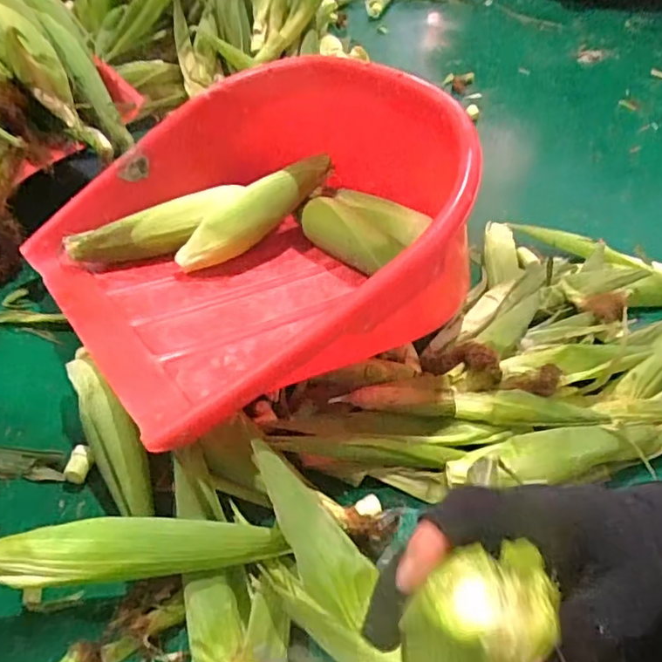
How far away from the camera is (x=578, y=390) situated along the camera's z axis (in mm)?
636

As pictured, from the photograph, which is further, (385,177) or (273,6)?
(273,6)

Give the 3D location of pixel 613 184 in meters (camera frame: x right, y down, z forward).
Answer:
(0.560, -0.291, 1.155)

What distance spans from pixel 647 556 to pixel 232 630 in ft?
1.024

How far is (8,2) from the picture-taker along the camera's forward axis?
0.832 meters

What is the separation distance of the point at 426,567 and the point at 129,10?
1336mm

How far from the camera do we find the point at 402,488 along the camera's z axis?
56.3 centimetres

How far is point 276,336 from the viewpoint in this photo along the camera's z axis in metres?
0.631

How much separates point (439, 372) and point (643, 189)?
0.739 m

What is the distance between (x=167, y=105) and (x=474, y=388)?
2.733 ft

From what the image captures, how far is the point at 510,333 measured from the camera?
67.0 cm

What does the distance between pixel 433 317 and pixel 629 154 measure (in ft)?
2.594

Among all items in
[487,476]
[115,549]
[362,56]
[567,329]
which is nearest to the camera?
[115,549]

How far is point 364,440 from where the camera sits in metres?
0.543

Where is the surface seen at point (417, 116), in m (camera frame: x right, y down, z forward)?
(0.105, -0.260, 0.701)

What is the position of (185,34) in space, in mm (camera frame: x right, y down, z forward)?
(-279, -568, 1100)

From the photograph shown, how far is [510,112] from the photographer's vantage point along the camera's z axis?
1327mm

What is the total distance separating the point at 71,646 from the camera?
1.461 feet

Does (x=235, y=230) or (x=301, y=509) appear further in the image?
(x=235, y=230)

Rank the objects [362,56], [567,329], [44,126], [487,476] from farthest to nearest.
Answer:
[362,56]
[44,126]
[567,329]
[487,476]

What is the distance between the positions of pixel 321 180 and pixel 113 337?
14.90 inches

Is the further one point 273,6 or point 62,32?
point 273,6

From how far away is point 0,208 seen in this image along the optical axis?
2.300 feet
